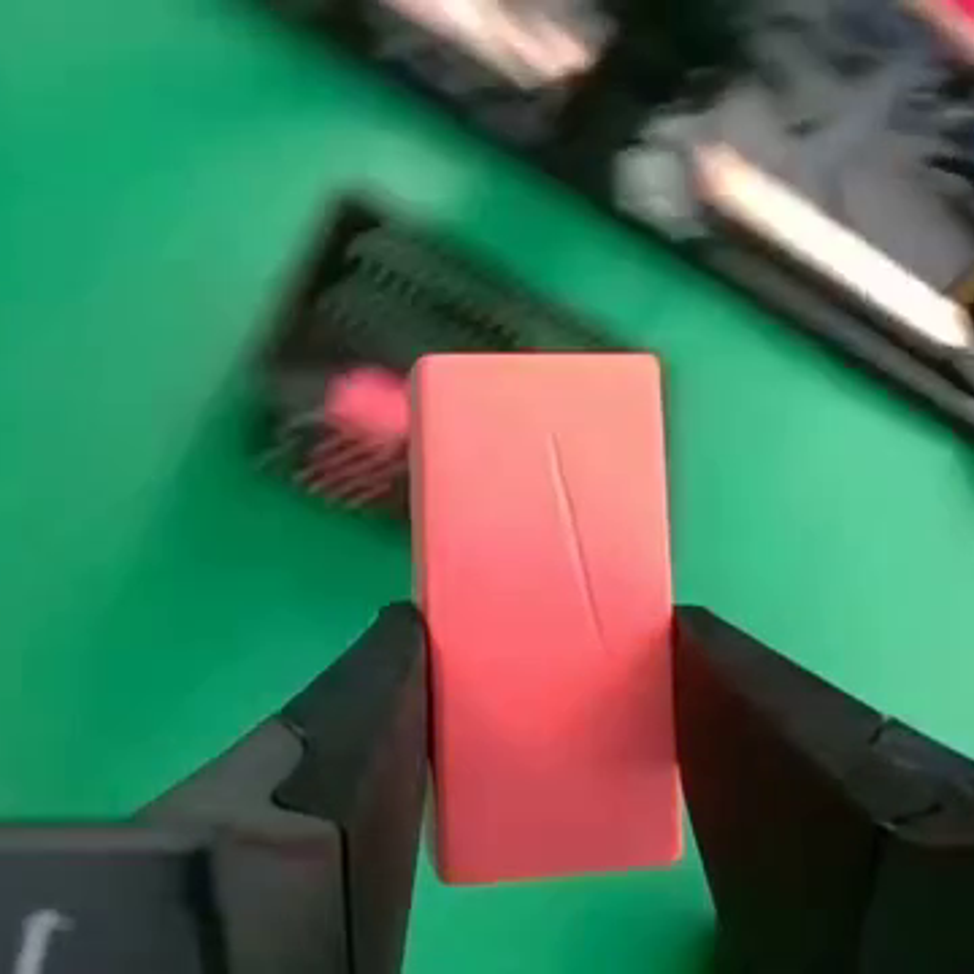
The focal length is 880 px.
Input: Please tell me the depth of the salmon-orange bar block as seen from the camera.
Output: 3.8 in.
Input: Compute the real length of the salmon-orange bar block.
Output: 2.2 in.
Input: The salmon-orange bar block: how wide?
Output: 1.1 in.
